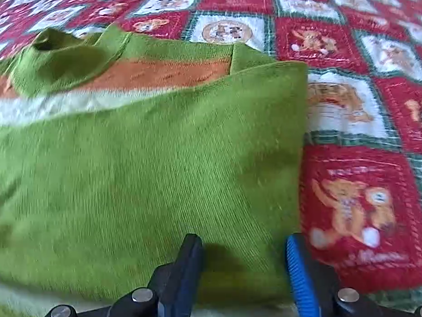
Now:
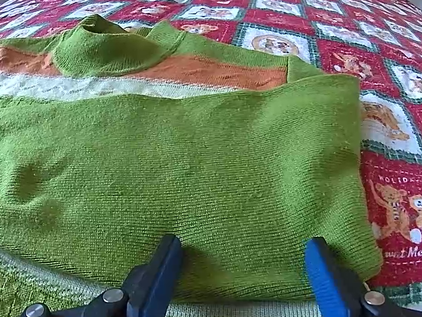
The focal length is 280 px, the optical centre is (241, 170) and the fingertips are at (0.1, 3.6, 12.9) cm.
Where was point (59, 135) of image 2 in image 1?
[11, 161]
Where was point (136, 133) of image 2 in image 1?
[72, 150]
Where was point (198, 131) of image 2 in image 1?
[126, 140]
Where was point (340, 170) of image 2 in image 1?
[269, 174]
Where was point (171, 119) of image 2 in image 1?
[104, 131]
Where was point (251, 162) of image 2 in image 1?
[173, 167]
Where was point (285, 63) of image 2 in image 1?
[229, 53]
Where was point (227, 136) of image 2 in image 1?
[153, 141]
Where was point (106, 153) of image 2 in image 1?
[45, 173]
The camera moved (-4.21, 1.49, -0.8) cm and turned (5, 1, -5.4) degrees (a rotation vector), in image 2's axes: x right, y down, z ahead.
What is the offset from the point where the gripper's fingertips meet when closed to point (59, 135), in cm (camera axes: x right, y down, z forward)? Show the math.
In image 1: (11, 161)
Lens distortion: too large to triangulate
Estimated depth: about 14.5 cm
Right of the camera: about -11.3 cm
Down from the camera: about -2.1 cm
From the fingertips = (right, down, depth) - fingertips = (-11.3, -2.1, 14.5) - (0.1, 3.6, 12.9) = (-11.4, -5.7, 1.6) cm
Would the fingertips close on that exact spot? no
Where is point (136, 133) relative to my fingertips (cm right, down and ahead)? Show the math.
In image 1: (72, 150)
Lens distortion: too large to triangulate
Estimated depth: about 15.0 cm
Right of the camera: about -6.0 cm
Down from the camera: about -2.1 cm
From the fingertips = (right, down, depth) - fingertips = (-6.0, -2.1, 15.0) - (0.1, 3.6, 12.9) = (-6.1, -5.7, 2.1) cm
Would the fingertips close on that exact spot? no
